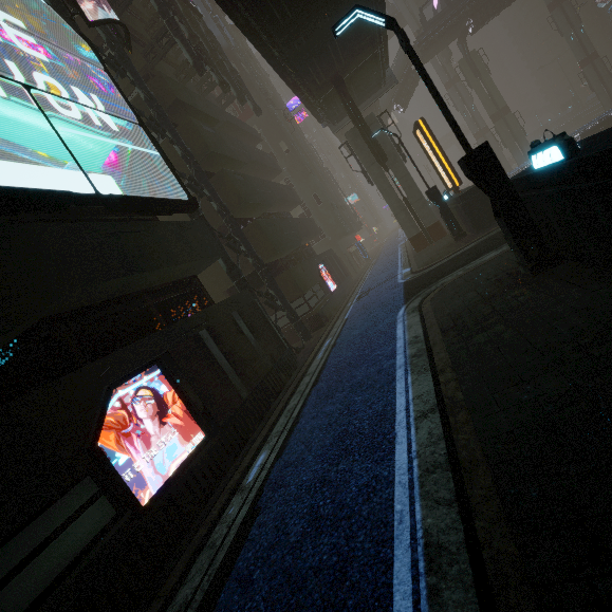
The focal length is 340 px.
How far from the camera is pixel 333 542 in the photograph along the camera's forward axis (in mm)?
3901

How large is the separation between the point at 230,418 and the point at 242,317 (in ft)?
12.2

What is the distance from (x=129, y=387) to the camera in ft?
21.7

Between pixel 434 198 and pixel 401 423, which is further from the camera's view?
pixel 434 198

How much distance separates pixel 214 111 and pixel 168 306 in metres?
15.5

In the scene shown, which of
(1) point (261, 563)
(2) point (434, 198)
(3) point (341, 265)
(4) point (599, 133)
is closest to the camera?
(1) point (261, 563)

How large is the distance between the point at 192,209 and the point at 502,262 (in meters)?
10.0

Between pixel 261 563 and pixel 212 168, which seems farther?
pixel 212 168

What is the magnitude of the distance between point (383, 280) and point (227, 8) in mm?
14353

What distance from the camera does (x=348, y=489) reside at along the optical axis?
4.60 meters

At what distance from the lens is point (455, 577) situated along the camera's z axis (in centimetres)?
280

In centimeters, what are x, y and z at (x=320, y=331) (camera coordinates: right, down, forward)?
(75, 126, 1685)

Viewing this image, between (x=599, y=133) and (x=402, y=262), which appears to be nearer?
(x=599, y=133)

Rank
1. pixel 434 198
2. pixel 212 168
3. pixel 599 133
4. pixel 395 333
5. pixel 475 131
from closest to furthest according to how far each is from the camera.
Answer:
pixel 599 133
pixel 395 333
pixel 434 198
pixel 212 168
pixel 475 131

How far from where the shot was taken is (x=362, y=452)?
5.20 metres

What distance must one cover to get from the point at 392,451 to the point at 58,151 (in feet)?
31.1

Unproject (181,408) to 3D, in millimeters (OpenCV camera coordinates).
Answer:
(-2716, 2233, 7388)

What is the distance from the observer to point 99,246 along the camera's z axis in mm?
7797

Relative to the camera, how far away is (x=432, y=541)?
3186mm

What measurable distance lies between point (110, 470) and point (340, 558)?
3.99 m

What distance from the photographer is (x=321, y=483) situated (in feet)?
16.7

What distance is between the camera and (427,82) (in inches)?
287

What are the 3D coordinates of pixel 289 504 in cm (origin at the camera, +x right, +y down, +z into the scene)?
(-25, 299, 510)
